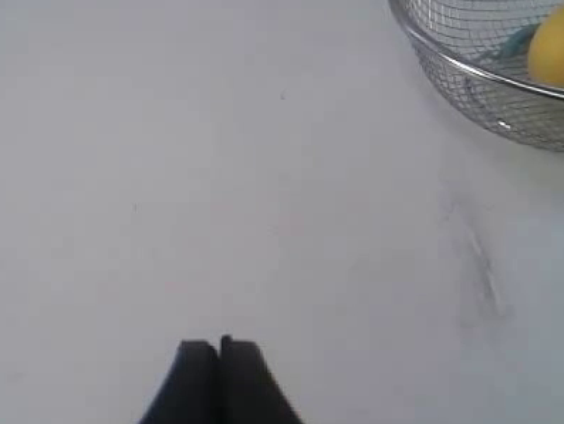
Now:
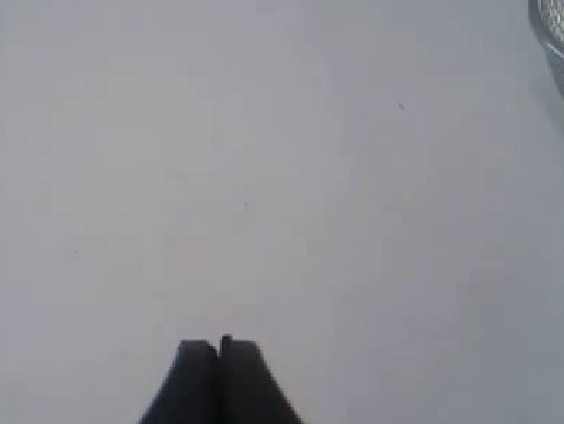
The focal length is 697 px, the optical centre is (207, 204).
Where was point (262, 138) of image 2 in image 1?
[149, 141]
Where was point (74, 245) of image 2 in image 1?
out of view
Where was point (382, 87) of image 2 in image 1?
[264, 80]
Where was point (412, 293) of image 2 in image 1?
[303, 280]
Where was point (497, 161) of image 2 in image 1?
[375, 143]
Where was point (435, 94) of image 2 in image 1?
[314, 83]
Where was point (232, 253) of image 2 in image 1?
[126, 260]
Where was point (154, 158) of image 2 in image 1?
[40, 171]
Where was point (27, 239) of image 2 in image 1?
out of view
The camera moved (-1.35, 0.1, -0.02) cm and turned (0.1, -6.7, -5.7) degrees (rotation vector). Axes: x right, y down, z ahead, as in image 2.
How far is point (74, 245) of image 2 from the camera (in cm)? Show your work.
Same point in image 1: out of view, so can't triangulate
Estimated depth: about 33.1 cm
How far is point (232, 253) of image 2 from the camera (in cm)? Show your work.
Same point in image 1: (126, 260)
Lens distortion: small
Without the rotation = (126, 260) rotated by (-0.1, 6.7, 5.7) degrees = (203, 257)
Disparity in x = 203 - 232 = -29 px
Pixels from centre = 203 - 207 = -4 px
Depth = (focal length * move right - pixels from centre * move ahead) / disparity = (697 * (-1.35) - (-4) * (-0.02)) / (-29) = (-940.95 - 0.08) / (-29) = -941.03 / (-29) = 32.4 cm
